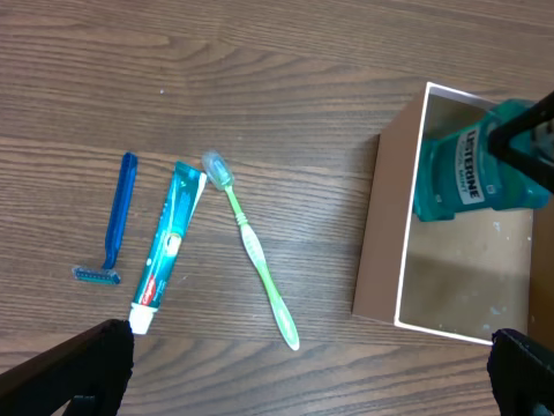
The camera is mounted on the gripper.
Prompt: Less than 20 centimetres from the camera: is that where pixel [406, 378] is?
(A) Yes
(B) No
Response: B

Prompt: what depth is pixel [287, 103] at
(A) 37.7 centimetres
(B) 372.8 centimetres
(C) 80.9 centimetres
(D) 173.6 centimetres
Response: A

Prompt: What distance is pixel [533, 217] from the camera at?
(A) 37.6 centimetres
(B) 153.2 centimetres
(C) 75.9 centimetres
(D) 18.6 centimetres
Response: A

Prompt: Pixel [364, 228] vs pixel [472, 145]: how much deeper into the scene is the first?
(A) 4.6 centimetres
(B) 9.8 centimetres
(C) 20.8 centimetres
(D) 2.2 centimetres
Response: B

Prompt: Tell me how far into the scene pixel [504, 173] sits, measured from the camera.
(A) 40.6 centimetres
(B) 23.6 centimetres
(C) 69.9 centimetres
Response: B

